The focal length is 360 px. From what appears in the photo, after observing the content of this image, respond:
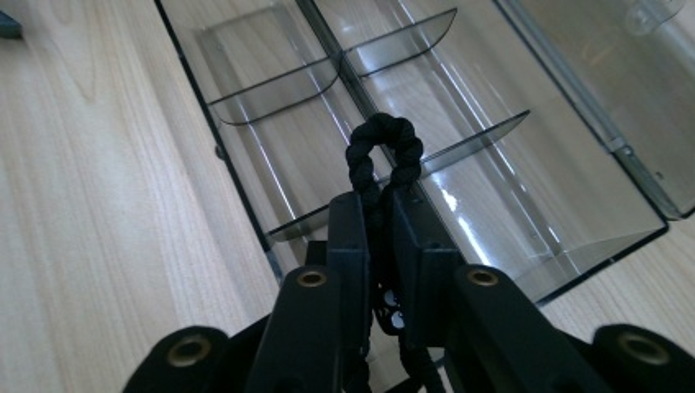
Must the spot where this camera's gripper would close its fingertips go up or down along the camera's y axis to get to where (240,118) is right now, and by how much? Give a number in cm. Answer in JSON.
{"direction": "up", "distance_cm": 4.4}

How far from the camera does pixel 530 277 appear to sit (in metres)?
0.16

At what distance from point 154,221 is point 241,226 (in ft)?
0.13

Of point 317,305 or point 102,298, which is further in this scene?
point 102,298

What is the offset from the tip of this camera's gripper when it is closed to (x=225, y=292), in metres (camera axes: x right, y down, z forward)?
(-0.060, 0.034, 0.038)

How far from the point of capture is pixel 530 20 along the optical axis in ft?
0.65

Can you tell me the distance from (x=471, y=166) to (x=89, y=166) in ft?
0.59

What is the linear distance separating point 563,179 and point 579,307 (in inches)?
2.37

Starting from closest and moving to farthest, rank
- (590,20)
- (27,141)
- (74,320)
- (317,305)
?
1. (317,305)
2. (74,320)
3. (27,141)
4. (590,20)

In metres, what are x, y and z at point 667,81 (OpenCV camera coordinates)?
(0.177, -0.064, 0.196)

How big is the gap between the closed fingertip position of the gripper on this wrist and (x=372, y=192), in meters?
0.01

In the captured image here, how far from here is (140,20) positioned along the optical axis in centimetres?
18.6

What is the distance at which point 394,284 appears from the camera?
9.2 cm

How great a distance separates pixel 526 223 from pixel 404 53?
10.4 centimetres

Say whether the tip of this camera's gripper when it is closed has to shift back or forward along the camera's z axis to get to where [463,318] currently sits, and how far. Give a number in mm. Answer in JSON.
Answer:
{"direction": "back", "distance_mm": 48}

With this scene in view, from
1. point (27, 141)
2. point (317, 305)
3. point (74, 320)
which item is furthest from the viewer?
point (27, 141)

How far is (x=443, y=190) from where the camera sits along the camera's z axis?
16.9 cm

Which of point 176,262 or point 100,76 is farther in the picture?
point 100,76

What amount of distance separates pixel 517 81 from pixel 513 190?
6.2 cm

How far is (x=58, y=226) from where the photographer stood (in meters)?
0.15

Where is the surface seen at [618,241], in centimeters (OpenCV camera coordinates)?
(12.8, 2.1, 16.6)

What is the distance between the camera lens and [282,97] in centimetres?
17.3

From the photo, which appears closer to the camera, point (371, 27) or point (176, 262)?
point (176, 262)

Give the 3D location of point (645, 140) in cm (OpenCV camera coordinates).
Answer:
(15.5, -2.9, 18.4)

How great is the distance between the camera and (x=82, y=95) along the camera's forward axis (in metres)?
0.17

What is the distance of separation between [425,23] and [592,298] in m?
0.15

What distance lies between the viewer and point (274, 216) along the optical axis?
6.33 inches
